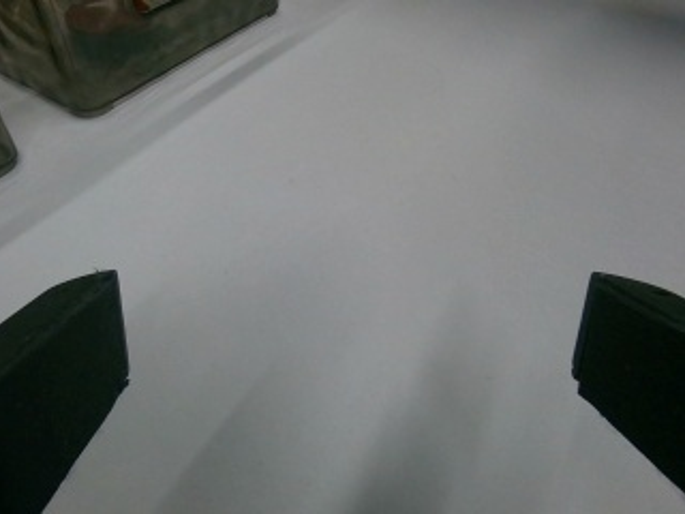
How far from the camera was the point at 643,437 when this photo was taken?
0.076 meters

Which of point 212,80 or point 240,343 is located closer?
point 240,343

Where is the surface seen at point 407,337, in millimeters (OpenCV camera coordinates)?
(21, 26, 152)

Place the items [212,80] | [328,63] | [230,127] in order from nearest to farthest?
[230,127]
[212,80]
[328,63]

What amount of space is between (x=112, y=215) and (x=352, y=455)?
0.119 meters

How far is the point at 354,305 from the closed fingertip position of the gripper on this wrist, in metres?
0.044

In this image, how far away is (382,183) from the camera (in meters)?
0.198

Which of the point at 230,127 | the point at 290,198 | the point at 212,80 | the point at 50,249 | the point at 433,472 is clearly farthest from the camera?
the point at 212,80

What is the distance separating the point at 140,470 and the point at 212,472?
1.8 centimetres

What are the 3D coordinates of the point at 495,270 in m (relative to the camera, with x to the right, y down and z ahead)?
(0.056, 0.005, 0.175)

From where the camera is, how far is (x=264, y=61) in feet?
0.811

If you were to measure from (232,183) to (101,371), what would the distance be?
120 mm

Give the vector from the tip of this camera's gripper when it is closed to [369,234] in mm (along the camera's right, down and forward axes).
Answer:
(9, -16, 64)

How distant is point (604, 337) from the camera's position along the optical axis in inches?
3.20

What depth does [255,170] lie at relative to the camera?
192 mm

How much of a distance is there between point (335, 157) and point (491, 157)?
0.073m

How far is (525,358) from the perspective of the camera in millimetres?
153

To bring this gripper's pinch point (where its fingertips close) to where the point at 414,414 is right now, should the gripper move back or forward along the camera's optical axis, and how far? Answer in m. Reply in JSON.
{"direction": "forward", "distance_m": 0.022}

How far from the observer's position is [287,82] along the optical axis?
0.237 meters

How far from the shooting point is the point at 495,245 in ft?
0.604

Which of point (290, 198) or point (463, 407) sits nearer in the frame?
point (463, 407)

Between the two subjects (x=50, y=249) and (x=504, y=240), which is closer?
(x=50, y=249)

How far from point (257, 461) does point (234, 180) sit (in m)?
0.109

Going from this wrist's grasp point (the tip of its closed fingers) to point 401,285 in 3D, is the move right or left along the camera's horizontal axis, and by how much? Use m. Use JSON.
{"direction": "right", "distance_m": 0.019}

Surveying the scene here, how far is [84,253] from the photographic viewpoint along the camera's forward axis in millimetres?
153

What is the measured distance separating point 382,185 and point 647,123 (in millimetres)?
162

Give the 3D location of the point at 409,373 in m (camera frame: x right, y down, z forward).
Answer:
(0.020, 0.036, 0.144)
